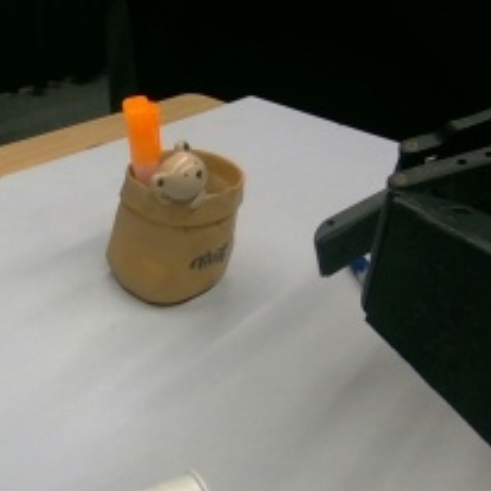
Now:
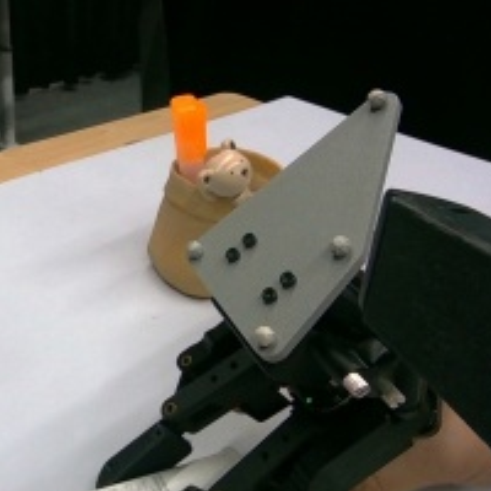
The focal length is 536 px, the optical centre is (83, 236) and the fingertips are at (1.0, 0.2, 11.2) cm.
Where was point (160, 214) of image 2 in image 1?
[118, 220]
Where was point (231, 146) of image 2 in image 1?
[185, 147]
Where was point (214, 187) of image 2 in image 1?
[169, 190]
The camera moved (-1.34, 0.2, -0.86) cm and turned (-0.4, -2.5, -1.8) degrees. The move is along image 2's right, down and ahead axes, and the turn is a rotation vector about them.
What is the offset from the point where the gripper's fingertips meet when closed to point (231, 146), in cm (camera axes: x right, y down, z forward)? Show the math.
In image 1: (185, 147)
Lens distortion: small
Corrected for the turn = (185, 147) rotated by (0.4, 2.5, 1.8) degrees = (212, 146)
Shift in x = 212 - 231 = -19 px
Pixels from centre = 212 - 83 = 129 px
Depth = (focal length × move right - pixels from centre × move ahead) / shift = (536 × (-1.34) - 129 × (-0.86)) / (-19) = (-718.24 - (-110.94)) / (-19) = -607.3 / (-19) = 32.0 cm
Right of the camera = (x - centre x) × depth / focal length = (231 - 83) × 32.0 / 536 = 8.8 cm
Down from the camera = (y - centre y) × depth / focal length = (146 - 236) × 32.0 / 536 = -5.4 cm
Offset = (right, down, depth) - fingertips = (8.8, -5.4, 32.0) - (1.0, 0.2, 11.2) = (7.8, -5.6, 20.8) cm
Is that point where the fingertips would close? no
